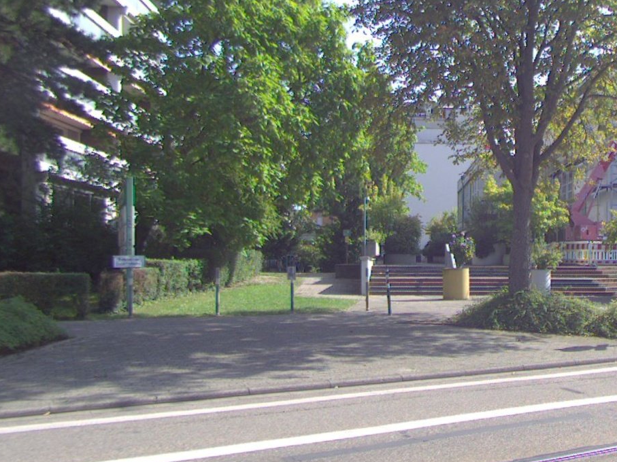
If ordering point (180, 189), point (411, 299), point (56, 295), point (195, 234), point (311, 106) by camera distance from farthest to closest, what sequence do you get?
point (195, 234)
point (311, 106)
point (180, 189)
point (411, 299)
point (56, 295)

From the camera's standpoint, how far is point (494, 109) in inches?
539

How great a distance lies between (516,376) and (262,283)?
1574 cm

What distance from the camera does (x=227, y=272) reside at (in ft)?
84.1

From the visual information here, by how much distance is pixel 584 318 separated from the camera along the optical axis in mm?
12388

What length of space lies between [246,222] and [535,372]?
15.3 metres

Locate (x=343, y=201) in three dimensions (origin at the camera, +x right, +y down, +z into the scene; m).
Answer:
(2.03, -1.60, 38.19)

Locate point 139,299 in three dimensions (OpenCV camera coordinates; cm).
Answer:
(-396, 163, 1733)

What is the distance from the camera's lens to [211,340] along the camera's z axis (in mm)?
11012

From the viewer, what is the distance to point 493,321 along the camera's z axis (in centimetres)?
1290

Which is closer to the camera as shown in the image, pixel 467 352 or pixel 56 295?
pixel 467 352

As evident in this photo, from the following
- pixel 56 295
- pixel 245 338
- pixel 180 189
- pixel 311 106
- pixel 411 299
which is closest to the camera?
pixel 245 338

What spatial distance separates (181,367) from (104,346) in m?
1.99

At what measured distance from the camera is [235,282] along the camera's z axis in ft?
77.1

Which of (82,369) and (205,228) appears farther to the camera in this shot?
(205,228)

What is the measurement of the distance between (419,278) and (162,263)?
9636mm

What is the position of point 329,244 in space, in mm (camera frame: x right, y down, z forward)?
(1242, 717, 37907)

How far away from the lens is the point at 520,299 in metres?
13.2

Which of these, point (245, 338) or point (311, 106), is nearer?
point (245, 338)

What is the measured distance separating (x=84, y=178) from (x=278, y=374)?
14.5 meters

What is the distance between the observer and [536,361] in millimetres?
9455

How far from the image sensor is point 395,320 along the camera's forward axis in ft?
43.0

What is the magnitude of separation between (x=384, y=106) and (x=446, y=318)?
16.2ft
